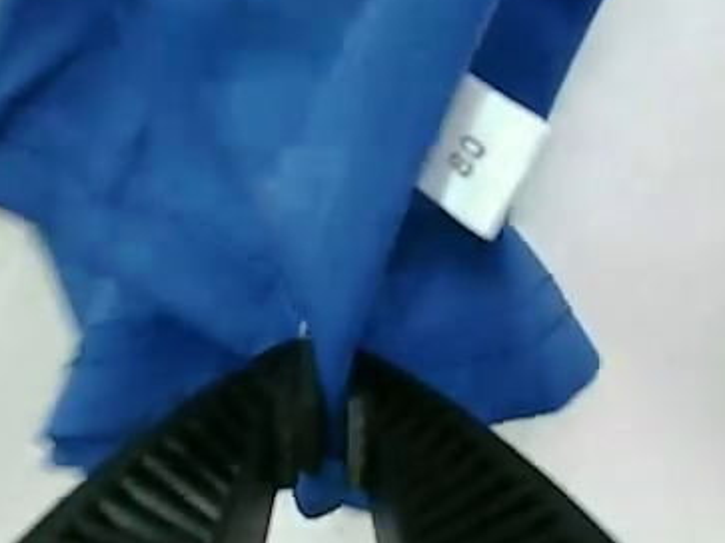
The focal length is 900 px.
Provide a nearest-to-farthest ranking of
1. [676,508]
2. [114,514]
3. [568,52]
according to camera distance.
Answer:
[114,514] < [568,52] < [676,508]

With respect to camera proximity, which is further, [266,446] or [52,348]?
[52,348]

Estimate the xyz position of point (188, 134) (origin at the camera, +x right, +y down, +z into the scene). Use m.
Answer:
(-0.033, -0.026, 0.170)

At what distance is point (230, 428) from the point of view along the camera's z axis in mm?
111

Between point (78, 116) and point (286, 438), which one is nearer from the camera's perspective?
point (286, 438)

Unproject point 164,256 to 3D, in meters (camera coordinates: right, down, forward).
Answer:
(-0.039, -0.003, 0.176)

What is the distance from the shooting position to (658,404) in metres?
0.199

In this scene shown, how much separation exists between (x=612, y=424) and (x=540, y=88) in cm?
8.1

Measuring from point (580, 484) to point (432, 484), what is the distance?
0.117 metres

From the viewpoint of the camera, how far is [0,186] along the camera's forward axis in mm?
178

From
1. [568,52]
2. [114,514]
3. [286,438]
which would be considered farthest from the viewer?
[568,52]

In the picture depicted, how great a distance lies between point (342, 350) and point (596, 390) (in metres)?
0.086

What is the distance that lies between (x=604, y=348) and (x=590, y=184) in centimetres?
3.8

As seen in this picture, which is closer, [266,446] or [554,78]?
[266,446]

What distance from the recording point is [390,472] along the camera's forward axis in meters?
0.106

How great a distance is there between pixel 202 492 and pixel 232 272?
0.080 metres

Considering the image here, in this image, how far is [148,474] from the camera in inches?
3.99

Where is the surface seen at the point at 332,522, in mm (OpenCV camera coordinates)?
(-7, 60, 218)

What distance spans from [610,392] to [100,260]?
0.366 feet

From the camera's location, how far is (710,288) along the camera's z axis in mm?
186

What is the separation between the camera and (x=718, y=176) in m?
0.176

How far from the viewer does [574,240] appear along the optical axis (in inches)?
7.23

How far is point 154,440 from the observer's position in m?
0.107
